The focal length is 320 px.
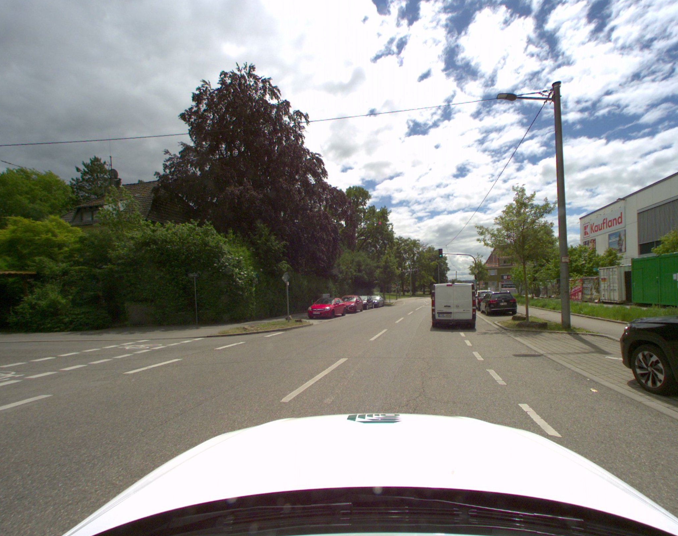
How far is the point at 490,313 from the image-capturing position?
20.2 m

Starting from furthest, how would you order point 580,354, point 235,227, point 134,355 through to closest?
1. point 235,227
2. point 134,355
3. point 580,354

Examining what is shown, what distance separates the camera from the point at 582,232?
4474 cm

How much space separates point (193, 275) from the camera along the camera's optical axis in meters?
18.3

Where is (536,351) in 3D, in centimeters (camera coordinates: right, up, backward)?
(509, -210, -768)

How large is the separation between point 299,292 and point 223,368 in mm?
19517

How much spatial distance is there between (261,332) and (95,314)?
873 centimetres

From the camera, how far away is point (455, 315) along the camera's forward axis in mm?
12785

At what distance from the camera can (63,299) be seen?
656 inches

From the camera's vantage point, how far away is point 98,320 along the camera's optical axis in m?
16.6

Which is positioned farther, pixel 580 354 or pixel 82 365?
pixel 82 365

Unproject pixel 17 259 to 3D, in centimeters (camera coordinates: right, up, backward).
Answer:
(-1860, 40, -2078)

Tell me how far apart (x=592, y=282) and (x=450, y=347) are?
23.8 metres

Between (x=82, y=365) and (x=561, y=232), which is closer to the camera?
(x=82, y=365)

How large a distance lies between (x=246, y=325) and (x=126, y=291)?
666 cm

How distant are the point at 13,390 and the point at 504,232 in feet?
54.1

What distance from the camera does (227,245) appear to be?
20.1 metres

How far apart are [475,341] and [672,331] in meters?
5.78

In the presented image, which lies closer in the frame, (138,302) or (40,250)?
(138,302)

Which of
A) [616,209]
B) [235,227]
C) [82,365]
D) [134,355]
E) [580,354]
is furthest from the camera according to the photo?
[616,209]

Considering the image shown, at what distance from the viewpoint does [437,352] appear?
26.1ft

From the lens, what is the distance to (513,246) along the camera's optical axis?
43.6 feet

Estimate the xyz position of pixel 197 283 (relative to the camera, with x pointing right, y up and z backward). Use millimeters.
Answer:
(-7727, -885, -18612)
